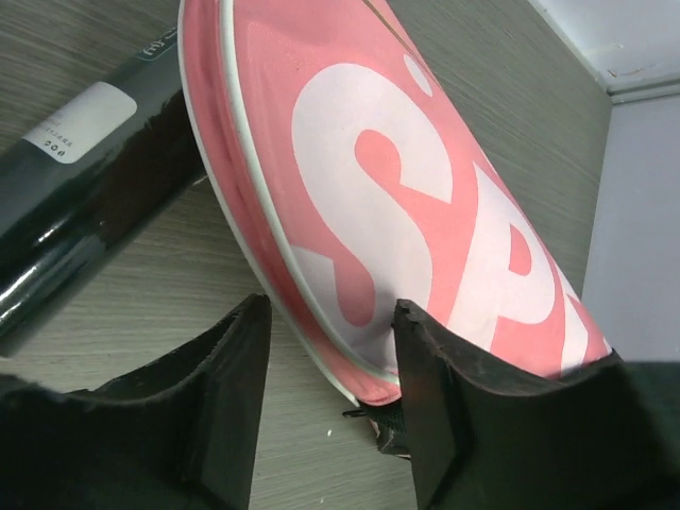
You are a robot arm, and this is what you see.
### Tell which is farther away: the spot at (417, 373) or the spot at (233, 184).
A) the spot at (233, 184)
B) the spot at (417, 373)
A

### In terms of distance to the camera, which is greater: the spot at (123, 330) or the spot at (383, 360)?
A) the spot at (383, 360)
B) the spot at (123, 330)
B

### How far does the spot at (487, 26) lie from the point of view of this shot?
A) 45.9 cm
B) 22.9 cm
A

